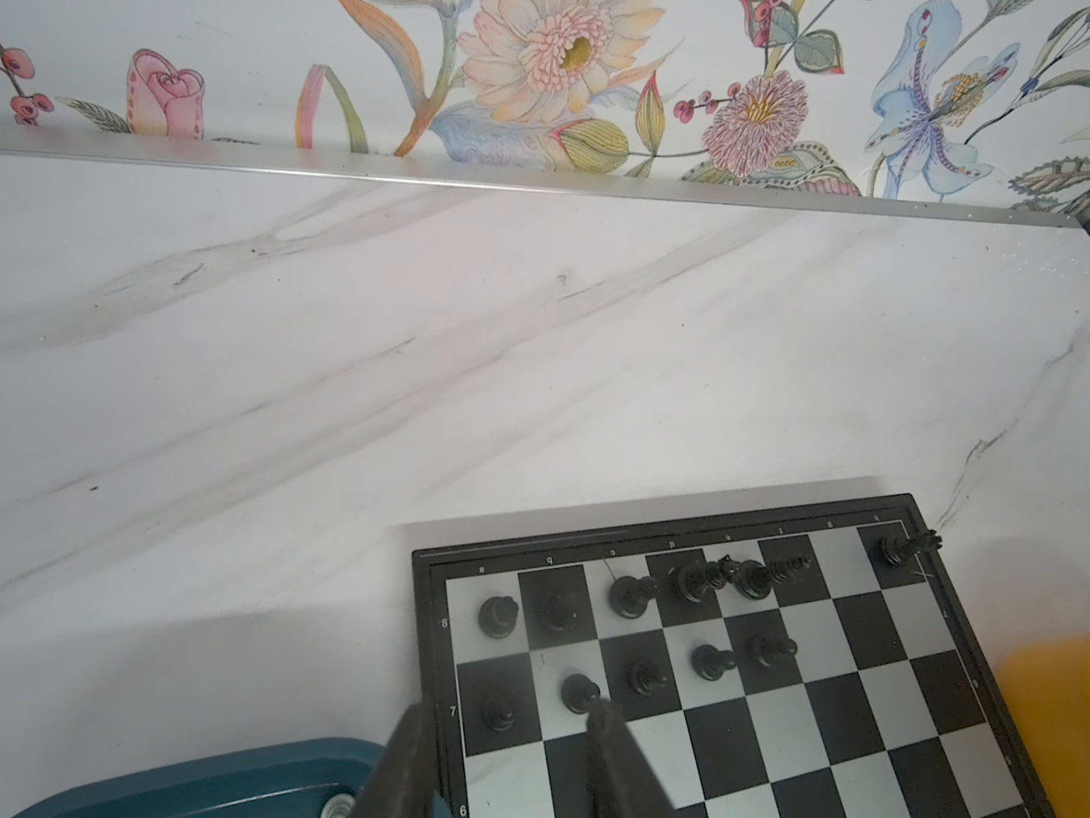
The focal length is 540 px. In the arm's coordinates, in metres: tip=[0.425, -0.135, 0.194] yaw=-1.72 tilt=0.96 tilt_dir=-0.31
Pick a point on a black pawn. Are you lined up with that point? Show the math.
Black pawn: at (501, 611)
Spot straight below the gripper: (424, 731)
Gap right in the picture ≈ 0.028 m
Gap up in the picture ≈ 0.045 m
Picture right, in the arm's axes = (cos(yaw), sin(yaw)) = (cos(-1.72), sin(-1.72)) = (-0.149, -0.989)
Picture up, in the arm's axes = (-sin(yaw), cos(yaw)) = (0.989, -0.149)
Move = gap right × picture right + gap up × picture up = 0.028 × (-0.149, -0.989) + 0.045 × (0.989, -0.149) = (0.040, -0.034) m
New position = tip + move = (0.425, -0.135) + (0.040, -0.034) = (0.465, -0.169) m
Length of the move = √(0.040² + (-0.034)²) = 0.052 m
Lined up (within 0.02 m)? 0.052 ≥ 0.02, so no
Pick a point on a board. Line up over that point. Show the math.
Board: at (839, 766)
Spot straight below the gripper: (424, 731)
Gap right in the picture ≈ 0.204 m
Gap up in the picture ≈ -0.017 m
Picture right, in the arm's axes = (cos(yaw), sin(yaw)) = (cos(-1.72), sin(-1.72)) = (-0.149, -0.989)
Picture up, in the arm's axes = (-sin(yaw), cos(yaw)) = (0.989, -0.149)
Move = gap right × picture right + gap up × picture up = 0.204 × (-0.149, -0.989) + (-0.017) × (0.989, -0.149) = (-0.047, -0.199) m
New position = tip + move = (0.425, -0.135) + (-0.047, -0.199) = (0.378, -0.334) m
Length of the move = √((-0.047)² + (-0.199)²) = 0.204 m
Lined up to begin with (within 0.02 m)? 0.204 ≥ 0.02, so no
